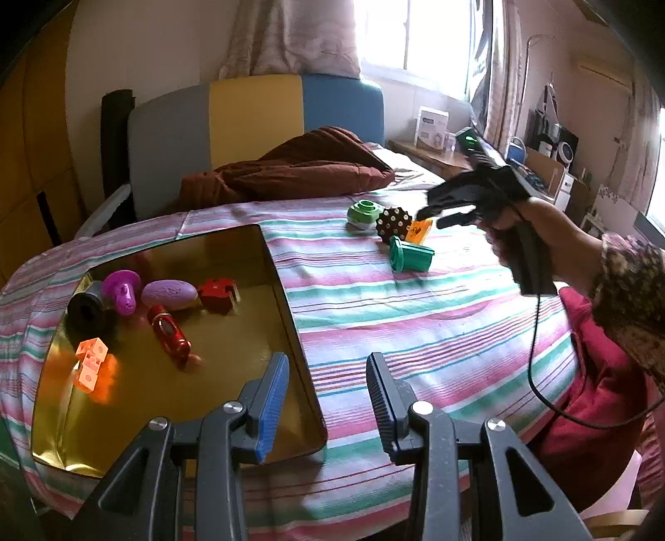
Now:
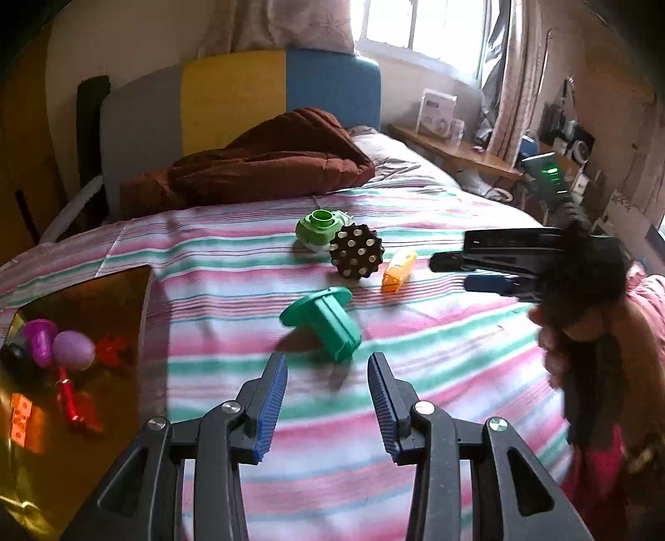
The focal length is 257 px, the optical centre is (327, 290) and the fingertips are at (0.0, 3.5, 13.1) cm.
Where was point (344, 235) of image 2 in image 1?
[387, 213]
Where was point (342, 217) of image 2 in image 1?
[379, 206]
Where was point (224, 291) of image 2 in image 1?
[305, 250]
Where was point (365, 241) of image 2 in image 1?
[402, 216]
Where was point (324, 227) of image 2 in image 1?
[369, 210]
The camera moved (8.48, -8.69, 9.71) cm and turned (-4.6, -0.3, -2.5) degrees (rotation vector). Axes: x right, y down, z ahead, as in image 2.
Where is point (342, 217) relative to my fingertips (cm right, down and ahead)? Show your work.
Same point in image 1: (379, 206)
Lens distortion: too large to triangulate
Depth by eye ≈ 33.7 cm
Right of the camera ≈ 2.1 cm
Down from the camera ≈ -9.9 cm
Offset = (right, down, depth) - fingertips = (2.1, -9.9, 33.7) - (0.0, 3.5, 13.1) = (2.1, -13.4, 20.6) cm
Between the fingers? no
